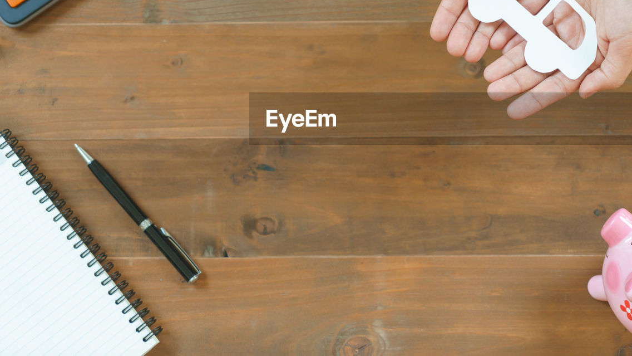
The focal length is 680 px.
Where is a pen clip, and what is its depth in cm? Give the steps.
Position in the image: (182, 254)
Endpoints: (162, 228), (197, 277)
Span in the image = √((197 - 162)² + (277 - 228)²) = 60 px
Actual span ≈ 4.5 cm
Depth = focal length × actual span / span in the image = 680 × 4.5 / 60 = 51.0 cm
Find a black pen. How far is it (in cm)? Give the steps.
Position in the image: (145, 222)
Endpoints: (74, 145), (196, 277)
Span in the image = √((196 - 74)² + (277 - 145)²) = 180 px
Actual span ≈ 13.1 cm
Depth = focal length × actual span / span in the image = 680 × 13.1 / 180 = 49.5 cm
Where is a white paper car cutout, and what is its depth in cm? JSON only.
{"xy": [529, 23], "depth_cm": 51.8}
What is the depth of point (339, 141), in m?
0.515
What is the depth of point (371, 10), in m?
0.526
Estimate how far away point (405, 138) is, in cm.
51.5
